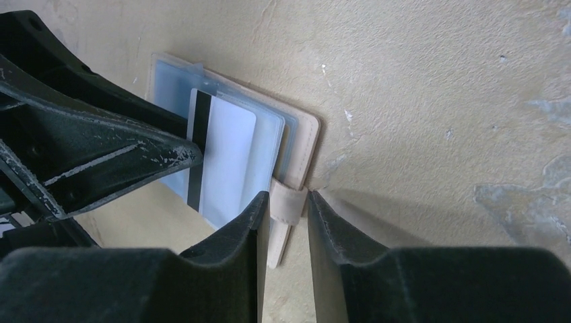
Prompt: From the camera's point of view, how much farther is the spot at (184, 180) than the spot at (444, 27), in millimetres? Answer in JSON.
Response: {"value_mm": 100}

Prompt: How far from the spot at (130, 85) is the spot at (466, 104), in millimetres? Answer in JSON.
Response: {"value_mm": 266}

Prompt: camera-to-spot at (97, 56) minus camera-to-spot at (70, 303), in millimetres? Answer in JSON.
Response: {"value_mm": 264}

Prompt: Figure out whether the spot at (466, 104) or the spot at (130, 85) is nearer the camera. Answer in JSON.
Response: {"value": "spot at (466, 104)"}

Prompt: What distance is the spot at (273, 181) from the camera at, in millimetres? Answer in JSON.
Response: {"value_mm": 169}

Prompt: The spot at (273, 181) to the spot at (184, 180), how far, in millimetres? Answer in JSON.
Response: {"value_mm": 80}

